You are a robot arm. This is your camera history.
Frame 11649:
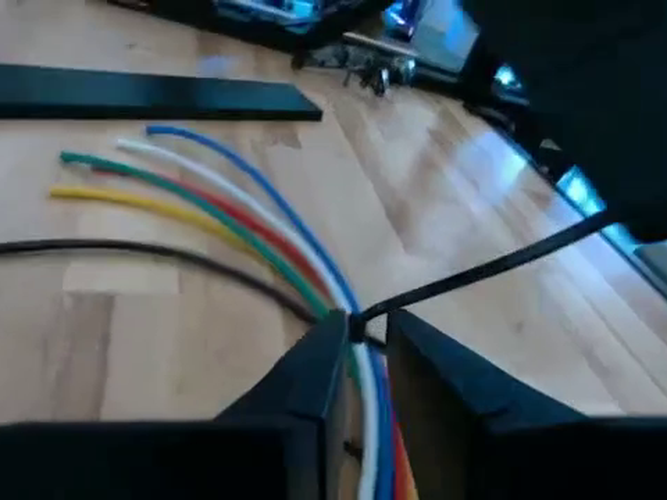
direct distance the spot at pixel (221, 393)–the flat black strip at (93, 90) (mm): 229
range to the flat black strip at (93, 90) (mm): 289
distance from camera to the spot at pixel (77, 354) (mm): 159
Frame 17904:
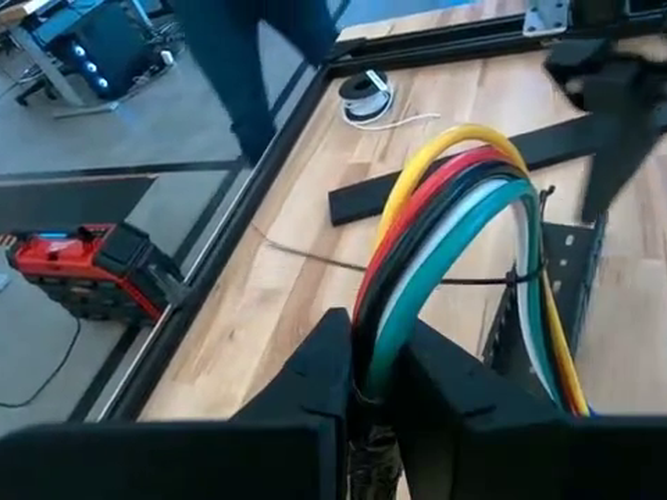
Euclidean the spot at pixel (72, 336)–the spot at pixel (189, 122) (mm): 1522
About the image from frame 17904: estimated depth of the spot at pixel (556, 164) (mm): 455
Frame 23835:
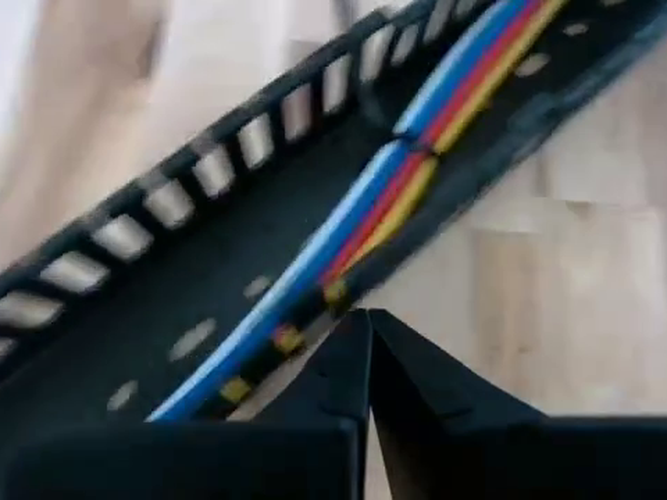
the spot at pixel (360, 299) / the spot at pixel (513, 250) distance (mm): 58
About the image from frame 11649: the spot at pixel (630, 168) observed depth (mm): 82
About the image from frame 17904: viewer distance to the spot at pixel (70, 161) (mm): 2920
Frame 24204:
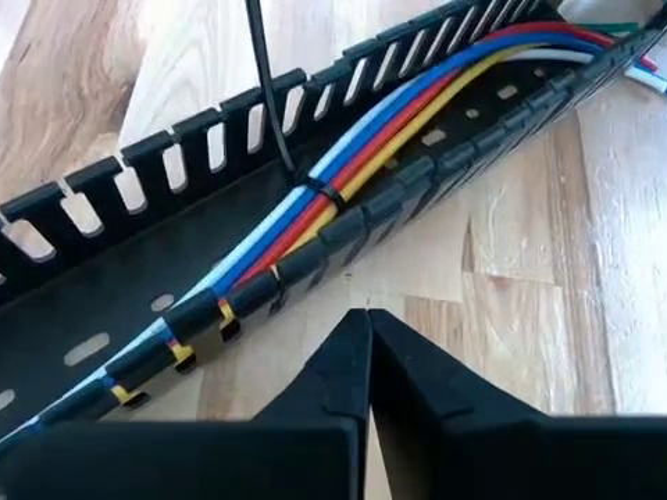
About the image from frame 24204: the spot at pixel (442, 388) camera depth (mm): 67
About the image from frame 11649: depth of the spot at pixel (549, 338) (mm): 262
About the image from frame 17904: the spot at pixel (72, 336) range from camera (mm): 1729
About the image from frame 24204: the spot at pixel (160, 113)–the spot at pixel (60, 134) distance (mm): 35
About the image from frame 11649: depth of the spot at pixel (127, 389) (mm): 155
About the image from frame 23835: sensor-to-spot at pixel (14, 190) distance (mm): 143
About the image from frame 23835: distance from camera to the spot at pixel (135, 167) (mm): 147
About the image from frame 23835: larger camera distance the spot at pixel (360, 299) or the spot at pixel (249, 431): spot at pixel (360, 299)
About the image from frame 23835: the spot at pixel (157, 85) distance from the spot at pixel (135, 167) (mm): 31
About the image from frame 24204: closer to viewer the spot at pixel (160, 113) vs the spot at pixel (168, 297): spot at pixel (168, 297)
